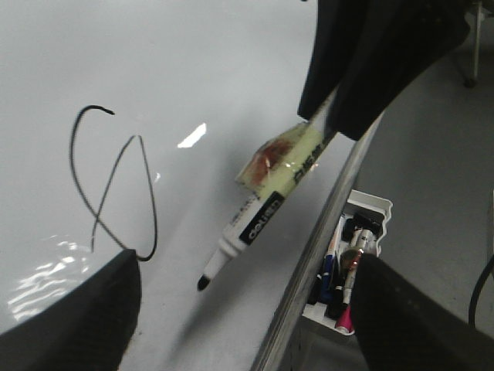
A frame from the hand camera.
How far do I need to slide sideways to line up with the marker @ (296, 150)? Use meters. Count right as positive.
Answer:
0.020
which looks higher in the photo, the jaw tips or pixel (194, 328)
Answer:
the jaw tips
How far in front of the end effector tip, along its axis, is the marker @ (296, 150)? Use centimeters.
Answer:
4.4
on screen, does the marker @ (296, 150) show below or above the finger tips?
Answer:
above
